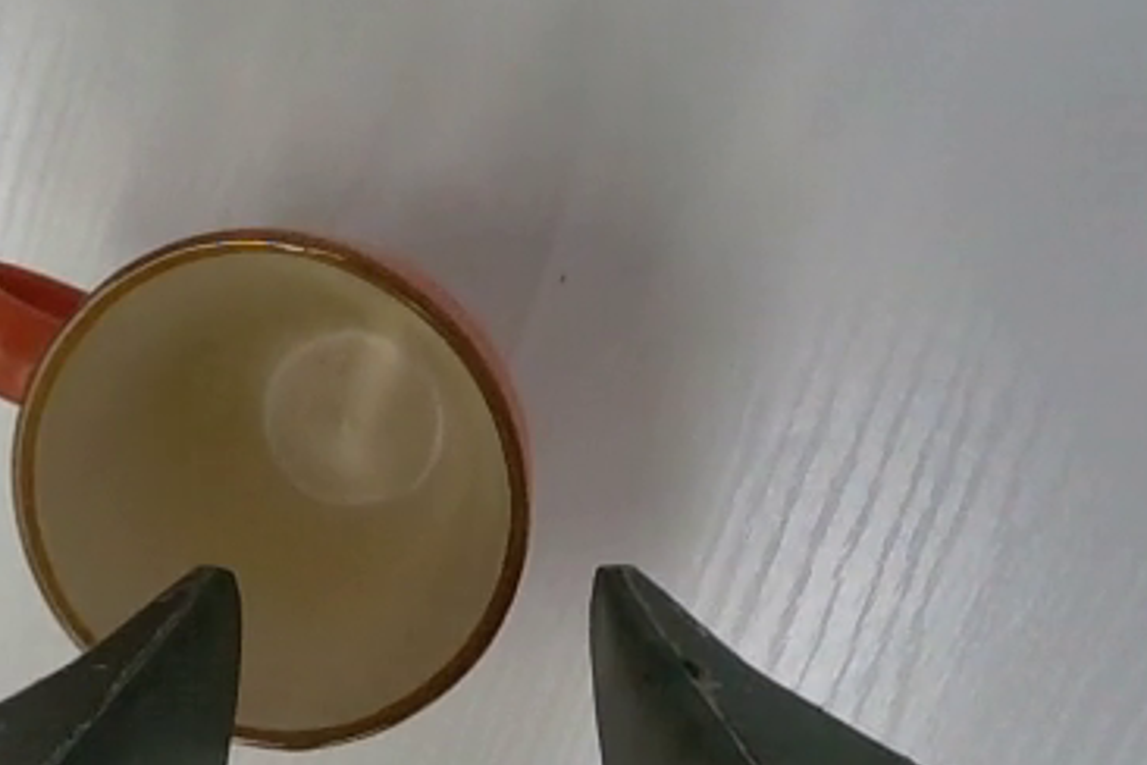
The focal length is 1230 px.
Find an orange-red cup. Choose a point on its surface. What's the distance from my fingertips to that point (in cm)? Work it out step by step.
Where the fingertips would meet: at (411, 591), depth ≈ 14.9 cm
Orange-red cup: at (271, 406), depth ≈ 19.5 cm
Ahead = object depth − fingertip depth = 19.5 − 14.9 = 4.6 cm
Right of the fingertips ≈ -2.3 cm
Down from the fingertips ≈ -2.3 cm
Straight-line distance = √(ahead² + right² + down²) = √(4.6² + (-2.3)² + (-2.3)²) = 5.6 cm
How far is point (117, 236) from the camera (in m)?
0.201
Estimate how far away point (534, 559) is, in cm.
20.2
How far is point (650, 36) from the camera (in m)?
0.182
